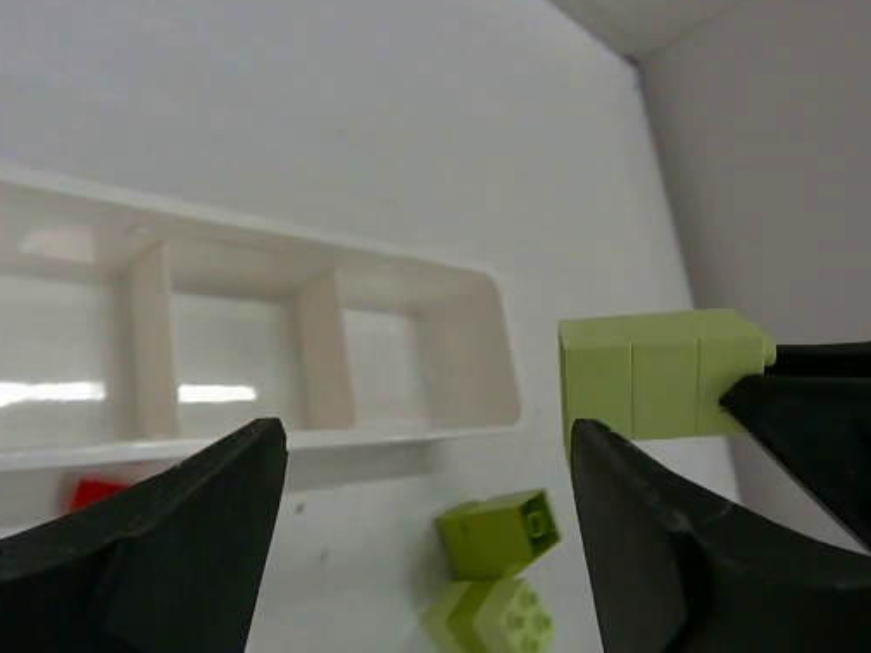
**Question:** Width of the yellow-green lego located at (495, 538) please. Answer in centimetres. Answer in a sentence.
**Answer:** The yellow-green lego located at (495, 538) is approximately 4.3 centimetres in width.

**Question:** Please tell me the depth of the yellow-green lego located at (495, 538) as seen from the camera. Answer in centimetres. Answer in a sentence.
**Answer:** From the viewpoint of this photo, the yellow-green lego located at (495, 538) is 36.8 centimetres away.

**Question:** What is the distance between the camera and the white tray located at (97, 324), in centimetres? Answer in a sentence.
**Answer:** The depth of the white tray located at (97, 324) is 27.9 centimetres.

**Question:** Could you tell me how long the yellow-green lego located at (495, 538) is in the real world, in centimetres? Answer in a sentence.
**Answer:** In real life, the yellow-green lego located at (495, 538) is about 6.3 centimetres long.

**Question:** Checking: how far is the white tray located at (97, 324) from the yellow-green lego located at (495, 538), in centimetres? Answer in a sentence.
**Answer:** A string stretched from the white tray located at (97, 324) to the yellow-green lego located at (495, 538) would measure 22.2 centimetres.

